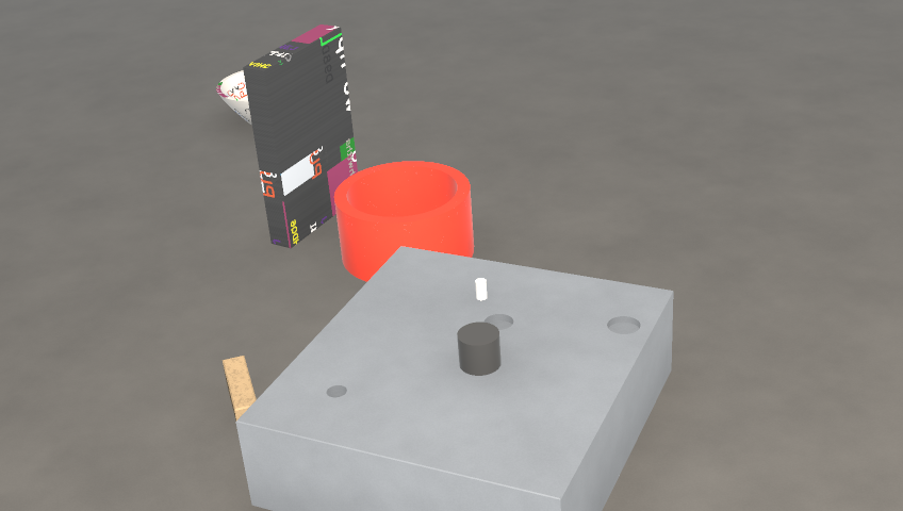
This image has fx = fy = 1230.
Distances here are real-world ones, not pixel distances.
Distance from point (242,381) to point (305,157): 217 mm
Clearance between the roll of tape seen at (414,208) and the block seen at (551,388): 43 mm
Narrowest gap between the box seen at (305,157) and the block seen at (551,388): 135 mm
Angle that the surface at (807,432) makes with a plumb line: 90 deg
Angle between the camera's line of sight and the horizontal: 30 deg
